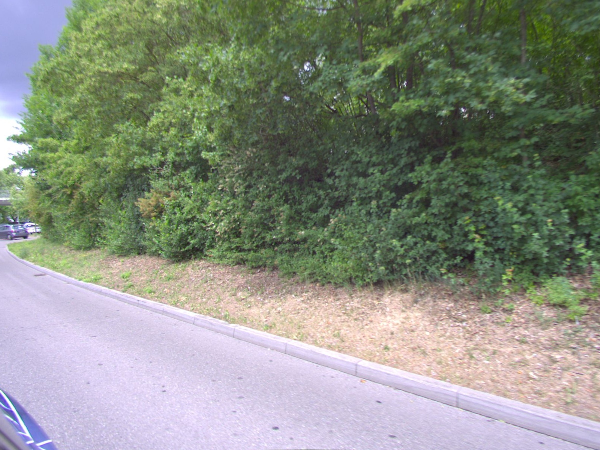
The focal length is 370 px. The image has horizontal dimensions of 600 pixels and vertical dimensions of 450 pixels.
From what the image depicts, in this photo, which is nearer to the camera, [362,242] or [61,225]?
[362,242]

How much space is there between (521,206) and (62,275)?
39.0ft

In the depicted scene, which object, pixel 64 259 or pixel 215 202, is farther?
pixel 64 259

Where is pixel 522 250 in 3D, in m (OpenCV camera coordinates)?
(2.60, 0.29, 4.30)

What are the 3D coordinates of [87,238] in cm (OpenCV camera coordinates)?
(-897, 56, 1604)

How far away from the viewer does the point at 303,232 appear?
6051mm

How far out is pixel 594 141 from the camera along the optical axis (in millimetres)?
4454

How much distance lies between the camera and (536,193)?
3.96 meters

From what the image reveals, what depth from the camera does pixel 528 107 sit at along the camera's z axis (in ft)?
11.4

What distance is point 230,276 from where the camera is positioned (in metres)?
7.39

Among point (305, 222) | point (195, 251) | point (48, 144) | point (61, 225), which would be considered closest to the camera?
point (305, 222)

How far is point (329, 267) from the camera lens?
5.99 m

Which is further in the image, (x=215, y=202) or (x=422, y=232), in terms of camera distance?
(x=215, y=202)

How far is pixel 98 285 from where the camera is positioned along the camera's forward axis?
8.91 m

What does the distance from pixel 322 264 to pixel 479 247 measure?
98.9 inches

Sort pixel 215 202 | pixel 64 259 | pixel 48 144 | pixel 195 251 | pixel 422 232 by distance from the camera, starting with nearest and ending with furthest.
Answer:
pixel 422 232 → pixel 215 202 → pixel 195 251 → pixel 64 259 → pixel 48 144

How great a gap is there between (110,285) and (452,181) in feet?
25.5

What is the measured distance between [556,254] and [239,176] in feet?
17.9

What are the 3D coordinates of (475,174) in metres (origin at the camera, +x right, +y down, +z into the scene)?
(2.08, -0.58, 4.39)

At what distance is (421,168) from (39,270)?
13.5m

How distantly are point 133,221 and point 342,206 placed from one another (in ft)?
23.5

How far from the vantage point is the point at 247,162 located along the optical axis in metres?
7.40

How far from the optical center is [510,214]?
426cm
